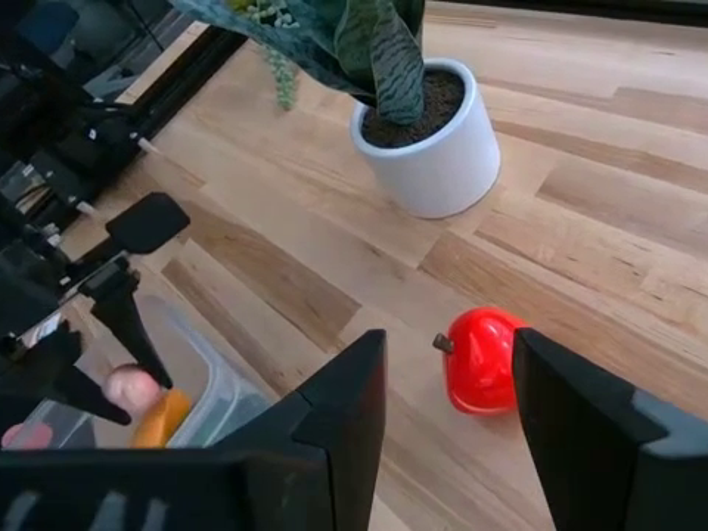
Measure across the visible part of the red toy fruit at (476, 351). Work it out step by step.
Real size: about 5.8 cm
Edges: (469, 414), (482, 307)
Size in the image = sqrt((482 - 469)^2 + (414 - 307)^2) = 108 px
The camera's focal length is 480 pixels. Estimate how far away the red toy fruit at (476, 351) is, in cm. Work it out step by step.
Depth = focal length * real size / size in the image = 480 * 5.8 / 108 = 25.8 cm
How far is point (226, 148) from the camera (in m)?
0.549
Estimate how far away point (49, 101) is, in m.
0.549
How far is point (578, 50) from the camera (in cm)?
40.4
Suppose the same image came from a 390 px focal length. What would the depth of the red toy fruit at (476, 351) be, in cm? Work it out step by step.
Depth = focal length * real size / size in the image = 390 * 5.8 / 108 = 20.9 cm
